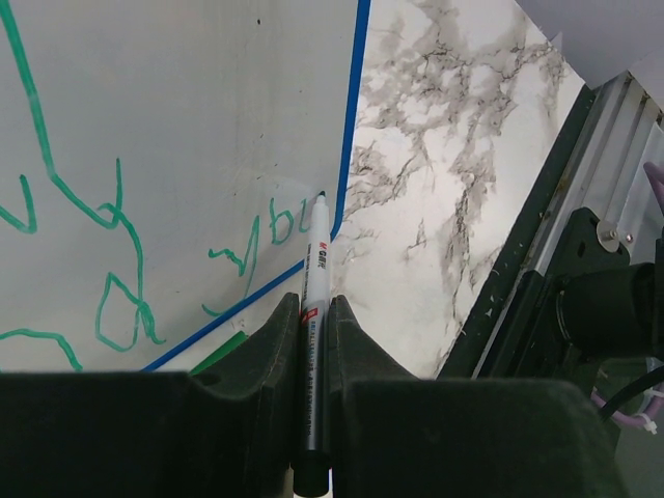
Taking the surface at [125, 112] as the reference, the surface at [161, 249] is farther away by 3.7 cm.
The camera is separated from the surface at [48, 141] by 9.5 cm.
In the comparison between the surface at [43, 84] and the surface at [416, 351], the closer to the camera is the surface at [43, 84].
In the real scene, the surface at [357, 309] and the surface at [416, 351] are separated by 4.8 cm, point to point.
